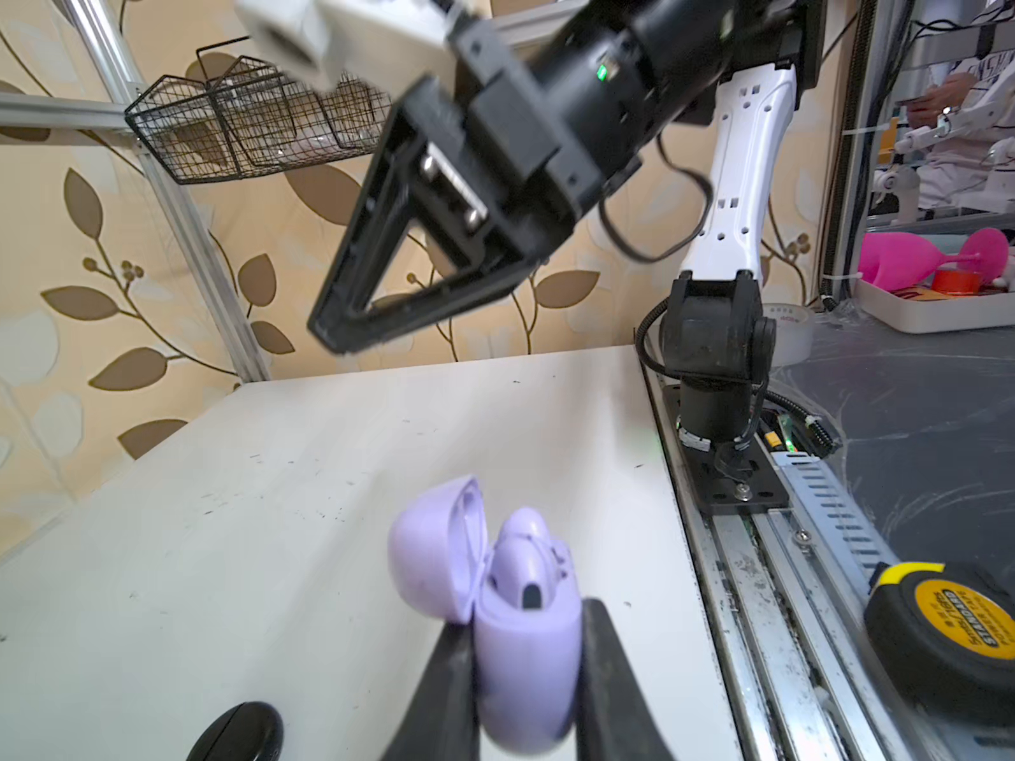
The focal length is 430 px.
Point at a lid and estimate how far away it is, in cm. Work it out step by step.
Location: (434, 556)
Opposite edges: (389, 563), (490, 545)
Size in pixels = √((490 − 389)² + (563 − 545)²) = 103 px
Actual size ≈ 2.0 cm
Depth = focal length × actual size ÷ size in pixels = 430 × 2.0 ÷ 103 = 8.3 cm
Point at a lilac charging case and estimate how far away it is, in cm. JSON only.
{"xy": [527, 667], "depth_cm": 7.1}
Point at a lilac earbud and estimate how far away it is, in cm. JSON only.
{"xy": [530, 556], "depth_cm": 8.5}
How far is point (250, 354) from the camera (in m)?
0.811
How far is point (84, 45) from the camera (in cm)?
60.4
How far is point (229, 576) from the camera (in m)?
0.377
